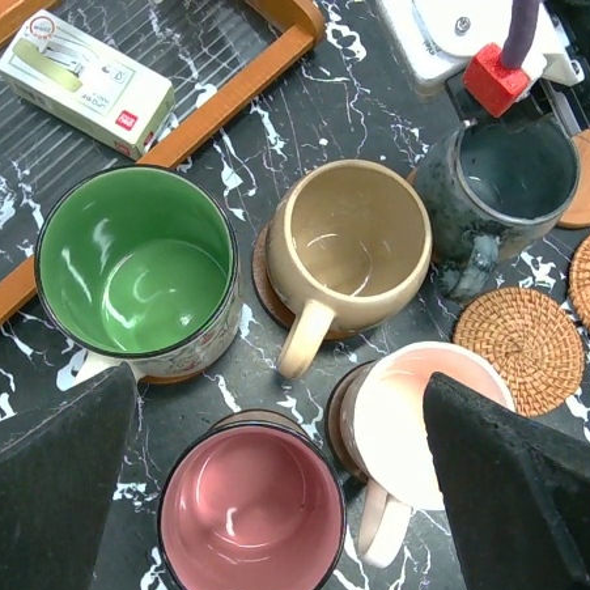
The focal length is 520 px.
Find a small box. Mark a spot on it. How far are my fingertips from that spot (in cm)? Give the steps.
Where the fingertips would meet: pixel (275, 382), depth ≈ 14.9 cm
Small box: pixel (63, 71), depth ≈ 35.8 cm
Ahead = object depth − fingertip depth = 35.8 − 14.9 = 20.9 cm
Right of the fingertips ≈ -15.2 cm
Down from the fingertips ≈ -19.2 cm
Straight-line distance = √(ahead² + right² + down²) = √(20.9² + (-15.2)² + (-19.2)²) = 32.2 cm
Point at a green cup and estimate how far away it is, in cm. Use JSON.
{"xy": [139, 262], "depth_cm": 35.6}
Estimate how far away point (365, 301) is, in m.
0.28
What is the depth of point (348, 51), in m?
0.43
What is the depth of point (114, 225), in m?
0.31
